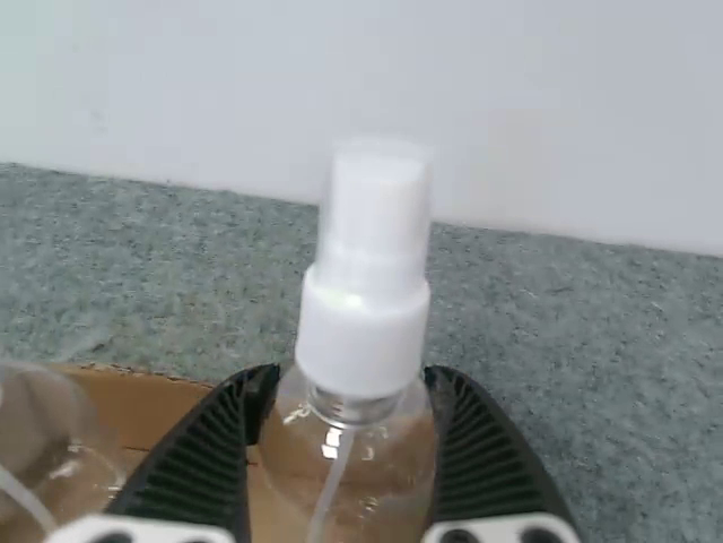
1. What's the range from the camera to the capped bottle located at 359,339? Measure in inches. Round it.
4 inches
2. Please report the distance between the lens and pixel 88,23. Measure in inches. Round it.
10 inches
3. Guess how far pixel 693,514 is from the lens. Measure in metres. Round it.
0.20 metres
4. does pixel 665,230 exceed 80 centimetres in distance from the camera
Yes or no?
no
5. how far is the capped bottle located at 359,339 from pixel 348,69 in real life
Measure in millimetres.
201 millimetres
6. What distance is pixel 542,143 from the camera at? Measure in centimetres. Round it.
29 centimetres
